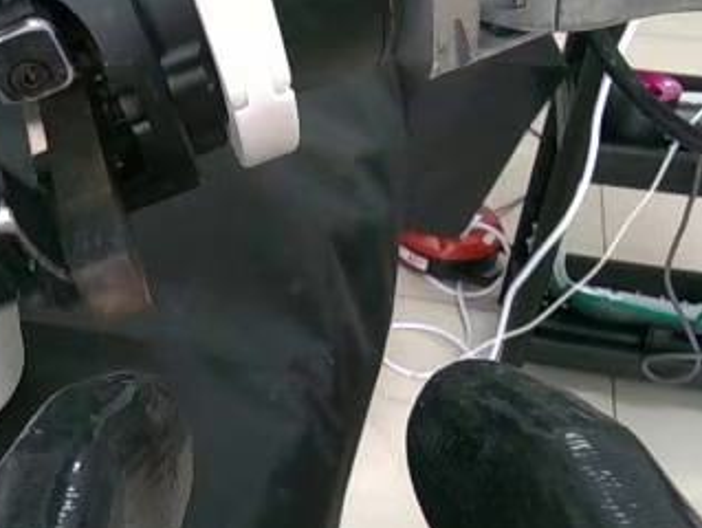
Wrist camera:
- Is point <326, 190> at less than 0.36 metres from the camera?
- Yes
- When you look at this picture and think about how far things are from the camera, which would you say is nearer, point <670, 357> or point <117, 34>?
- Point <117, 34>
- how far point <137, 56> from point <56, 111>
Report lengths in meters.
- 0.015 metres
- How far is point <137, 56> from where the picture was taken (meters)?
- 0.124 metres
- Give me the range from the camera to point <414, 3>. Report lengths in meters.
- 0.138 metres
